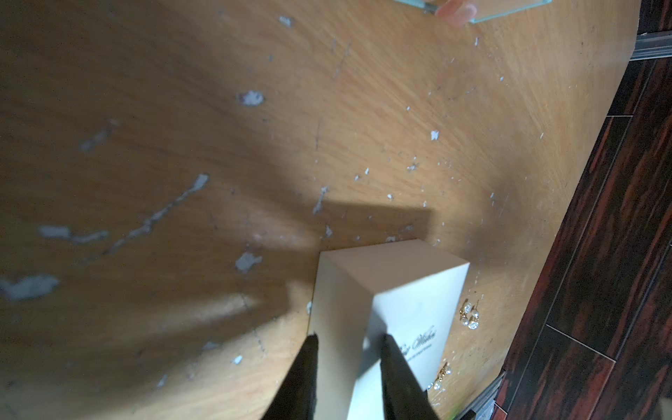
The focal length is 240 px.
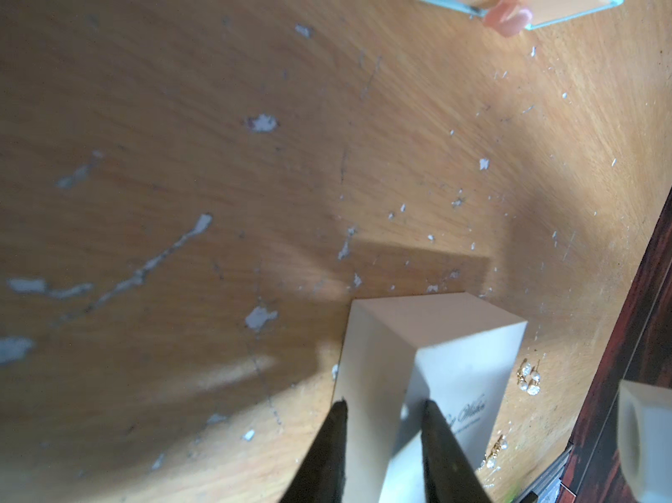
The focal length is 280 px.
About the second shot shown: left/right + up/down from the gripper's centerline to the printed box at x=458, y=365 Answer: 1.1 inches right and 0.4 inches up
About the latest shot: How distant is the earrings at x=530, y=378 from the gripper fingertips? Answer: 10.1 inches
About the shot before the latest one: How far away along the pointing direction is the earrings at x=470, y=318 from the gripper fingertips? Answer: 5.5 inches
